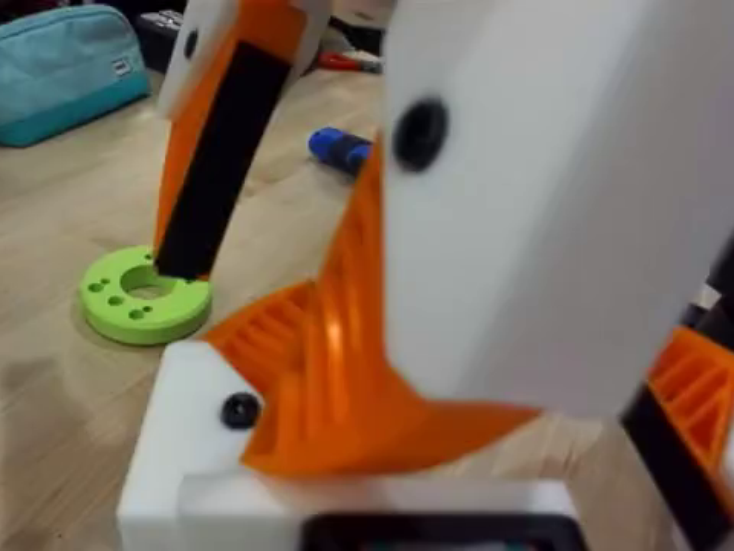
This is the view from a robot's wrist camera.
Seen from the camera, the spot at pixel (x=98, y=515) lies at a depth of two hundred sixty-six millimetres.
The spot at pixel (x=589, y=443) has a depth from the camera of three hundred eighty-nine millimetres.
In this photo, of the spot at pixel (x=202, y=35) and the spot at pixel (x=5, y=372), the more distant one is the spot at pixel (x=5, y=372).
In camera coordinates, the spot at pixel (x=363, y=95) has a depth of eight hundred twenty-four millimetres.
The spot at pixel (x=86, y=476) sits two hundred seventy-nine millimetres from the camera.
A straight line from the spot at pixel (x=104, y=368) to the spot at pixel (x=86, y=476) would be seventy-six millimetres long.
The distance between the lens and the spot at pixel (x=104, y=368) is three hundred thirty-five millimetres.
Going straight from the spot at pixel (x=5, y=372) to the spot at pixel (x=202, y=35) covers two hundred fifty-one millimetres.
